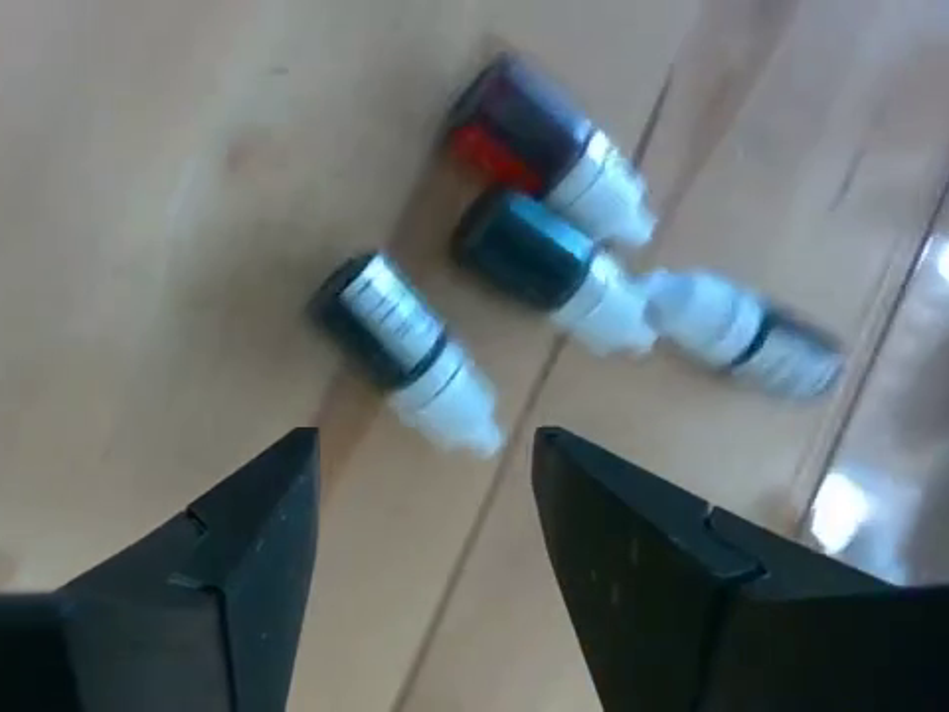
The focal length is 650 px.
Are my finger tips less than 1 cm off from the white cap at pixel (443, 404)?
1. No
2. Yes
1
